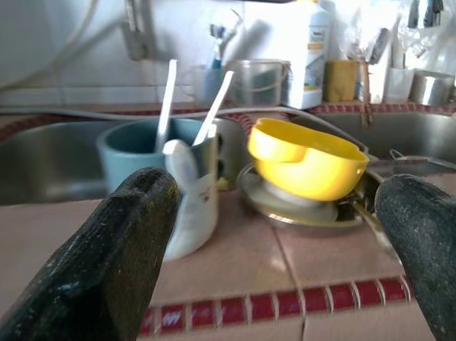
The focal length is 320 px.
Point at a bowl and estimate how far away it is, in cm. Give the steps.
Pixel: (312, 164)
Endpoints: (248, 145), (359, 179)
Apparent span = √((359 - 248)² + (179 - 145)²) = 116 px
Actual span ≈ 9.8 cm
Depth = focal length × actual span / apparent span = 320 × 9.8 / 116 = 27.0 cm
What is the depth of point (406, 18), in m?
0.562
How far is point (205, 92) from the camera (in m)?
0.638
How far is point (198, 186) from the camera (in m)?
0.231
